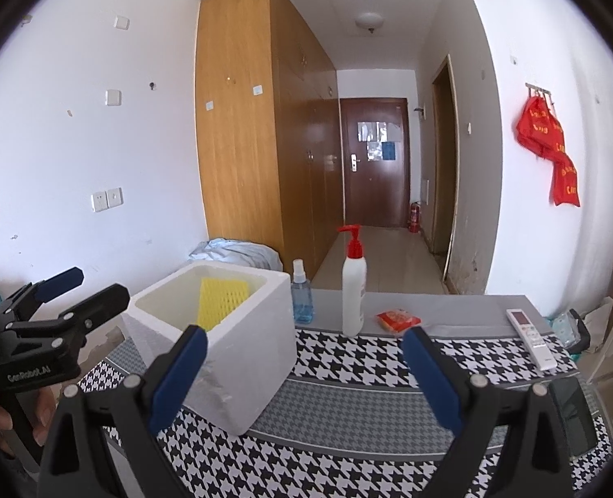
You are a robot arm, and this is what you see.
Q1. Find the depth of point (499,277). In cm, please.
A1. 113.3 centimeters

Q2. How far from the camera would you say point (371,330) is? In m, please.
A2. 0.447 meters

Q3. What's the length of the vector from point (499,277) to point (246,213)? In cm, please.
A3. 162.4 centimeters

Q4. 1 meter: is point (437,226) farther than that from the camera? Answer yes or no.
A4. Yes

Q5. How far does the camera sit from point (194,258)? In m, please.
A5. 1.489 meters

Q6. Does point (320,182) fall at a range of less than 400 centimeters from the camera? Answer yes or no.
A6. Yes

